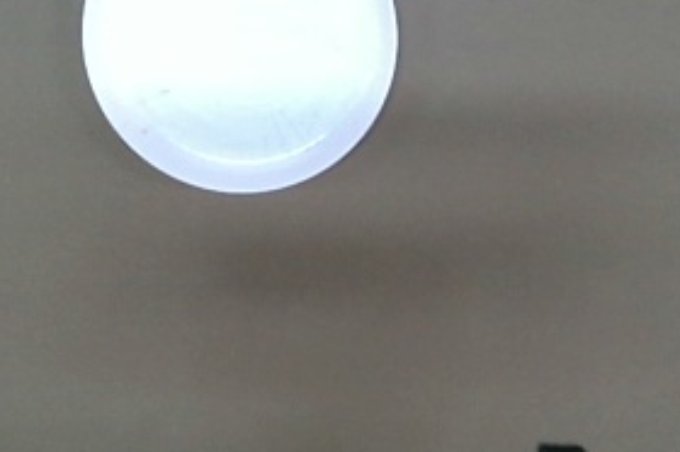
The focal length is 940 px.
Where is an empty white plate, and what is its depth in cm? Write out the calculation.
Pixel: (241, 37)
Edge pixels: (81, 36), (397, 36)
Size in the image = 397 - 81 = 316 px
Physical size ≈ 18.6 cm
Depth = focal length · physical size / size in the image = 940 · 18.6 / 316 = 55.3 cm
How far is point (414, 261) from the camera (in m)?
0.59
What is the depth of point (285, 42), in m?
0.57
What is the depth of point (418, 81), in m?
0.57
